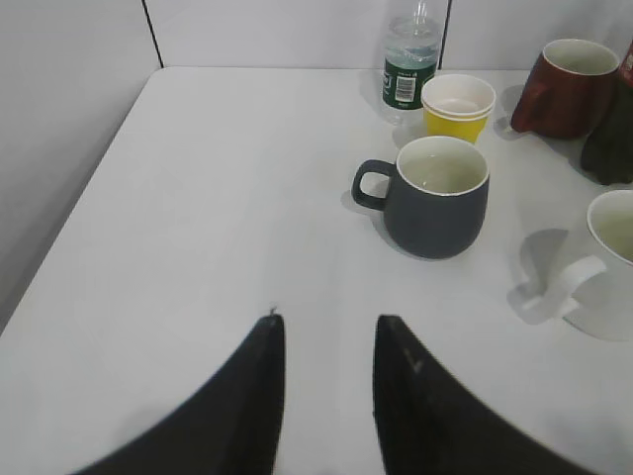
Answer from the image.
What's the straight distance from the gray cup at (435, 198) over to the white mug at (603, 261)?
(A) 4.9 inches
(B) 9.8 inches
A
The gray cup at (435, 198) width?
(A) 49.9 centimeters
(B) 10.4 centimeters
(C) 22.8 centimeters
B
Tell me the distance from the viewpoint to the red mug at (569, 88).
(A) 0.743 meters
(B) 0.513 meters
B
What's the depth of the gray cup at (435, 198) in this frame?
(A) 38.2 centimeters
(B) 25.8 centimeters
A
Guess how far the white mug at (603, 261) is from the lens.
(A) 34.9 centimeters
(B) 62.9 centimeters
A
